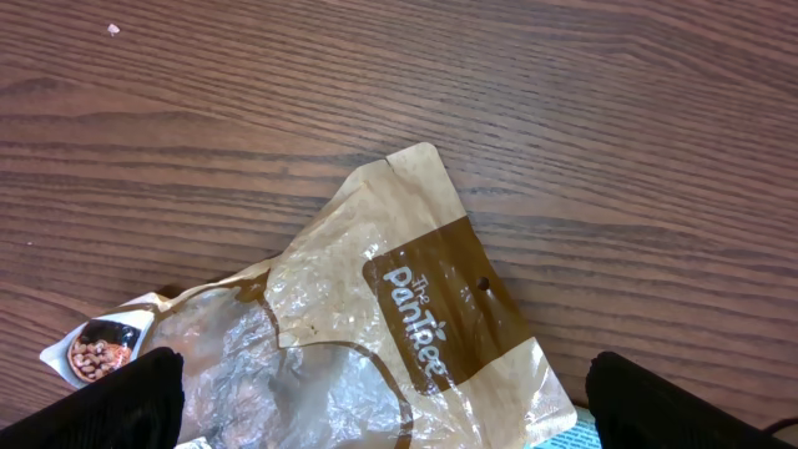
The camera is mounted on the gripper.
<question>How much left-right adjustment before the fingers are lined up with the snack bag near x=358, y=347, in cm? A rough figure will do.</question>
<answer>Left: 2 centimeters</answer>
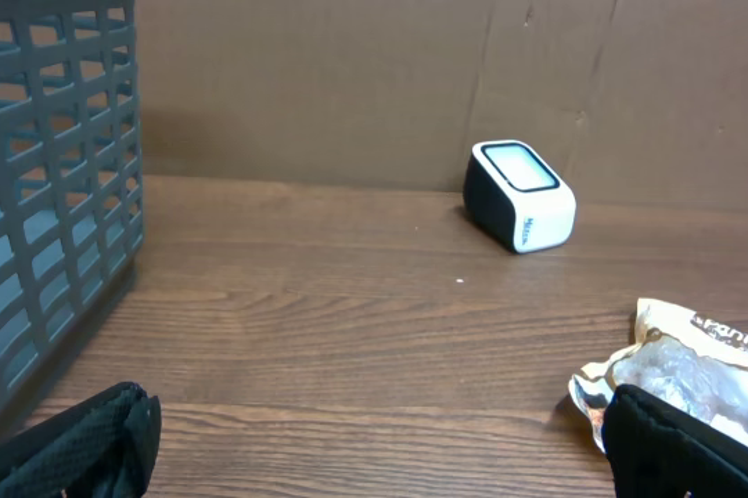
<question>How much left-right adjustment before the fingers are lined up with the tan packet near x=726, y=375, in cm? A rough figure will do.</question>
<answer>Right: 25 centimeters</answer>
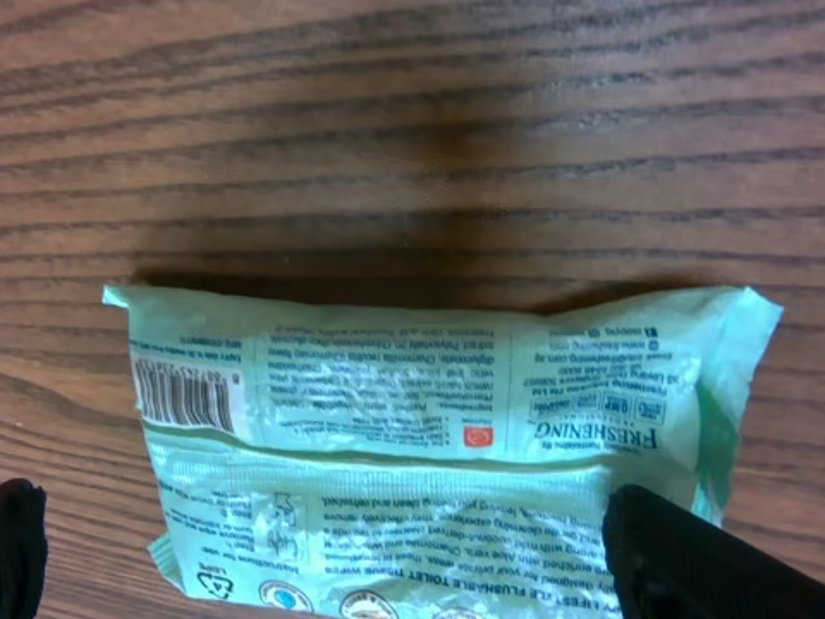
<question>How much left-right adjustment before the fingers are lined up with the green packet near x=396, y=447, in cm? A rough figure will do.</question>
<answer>Right: 1 centimeter</answer>
